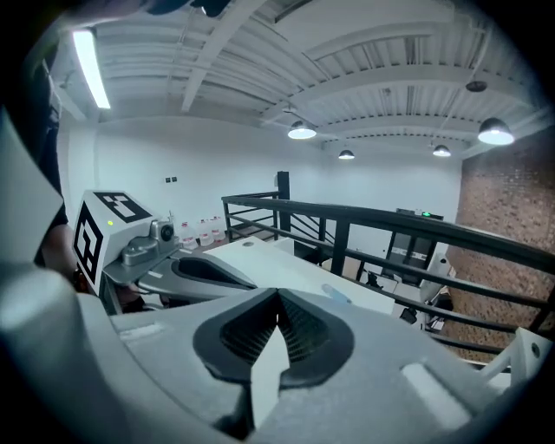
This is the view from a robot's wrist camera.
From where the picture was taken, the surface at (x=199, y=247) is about 2.4 m away.
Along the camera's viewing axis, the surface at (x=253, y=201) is 1.1 m out.
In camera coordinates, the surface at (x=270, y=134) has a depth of 3.4 m.
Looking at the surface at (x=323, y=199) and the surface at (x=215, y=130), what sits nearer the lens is the surface at (x=215, y=130).
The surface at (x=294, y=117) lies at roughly 3.1 m from the camera.
